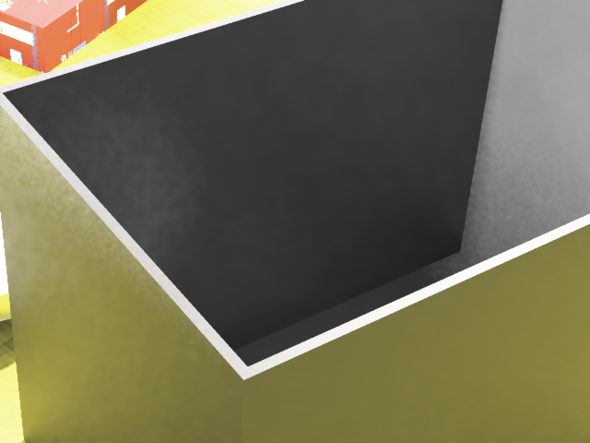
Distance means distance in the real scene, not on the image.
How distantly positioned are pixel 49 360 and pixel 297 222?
6.75 inches

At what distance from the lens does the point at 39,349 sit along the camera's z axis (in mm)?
653

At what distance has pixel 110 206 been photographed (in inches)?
26.17

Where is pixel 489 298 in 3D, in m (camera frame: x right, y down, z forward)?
(0.075, 0.029, 0.530)

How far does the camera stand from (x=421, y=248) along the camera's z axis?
83.7 cm

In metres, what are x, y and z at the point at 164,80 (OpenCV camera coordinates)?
(-0.060, -0.065, 0.640)

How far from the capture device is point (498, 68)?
2.536ft

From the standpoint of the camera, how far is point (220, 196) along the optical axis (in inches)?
27.81

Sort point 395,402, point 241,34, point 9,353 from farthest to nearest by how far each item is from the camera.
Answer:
point 9,353
point 241,34
point 395,402

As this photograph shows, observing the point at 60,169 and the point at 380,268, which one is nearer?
the point at 60,169

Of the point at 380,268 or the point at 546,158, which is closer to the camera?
the point at 546,158

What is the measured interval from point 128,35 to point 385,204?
0.333m

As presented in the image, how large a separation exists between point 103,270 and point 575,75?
0.980 ft

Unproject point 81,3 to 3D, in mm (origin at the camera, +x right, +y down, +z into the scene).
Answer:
(-154, -157, 1001)

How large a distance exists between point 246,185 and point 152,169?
0.064m

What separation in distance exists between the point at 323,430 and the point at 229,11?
61.5 centimetres

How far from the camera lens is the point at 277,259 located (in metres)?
0.762

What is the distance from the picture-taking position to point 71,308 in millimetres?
593

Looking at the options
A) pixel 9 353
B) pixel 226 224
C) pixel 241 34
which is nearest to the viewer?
pixel 241 34

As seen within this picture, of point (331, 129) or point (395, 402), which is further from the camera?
point (331, 129)

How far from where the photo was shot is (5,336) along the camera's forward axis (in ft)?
2.586

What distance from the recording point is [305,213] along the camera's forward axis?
75.4 centimetres

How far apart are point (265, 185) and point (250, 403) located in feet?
0.848
